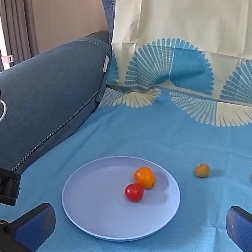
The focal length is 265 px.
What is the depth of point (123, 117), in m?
0.67
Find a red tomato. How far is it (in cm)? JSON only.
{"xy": [134, 192], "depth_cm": 43.2}
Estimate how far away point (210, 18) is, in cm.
64.4
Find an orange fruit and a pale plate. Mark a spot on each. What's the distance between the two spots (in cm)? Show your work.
Orange fruit: pixel (145, 177), depth ≈ 45.6 cm
Pale plate: pixel (95, 208), depth ≈ 41.7 cm
Difference across the image ≈ 9.4 cm
Depth difference = 45.6 − 41.7 = 3.9 cm
Straight-line distance = √(difference across the image² + depth difference²) = √(9.4² + 3.9²) = 10.2 cm
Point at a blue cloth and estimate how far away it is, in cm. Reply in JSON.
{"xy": [215, 247], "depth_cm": 35.7}
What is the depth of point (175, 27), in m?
0.68
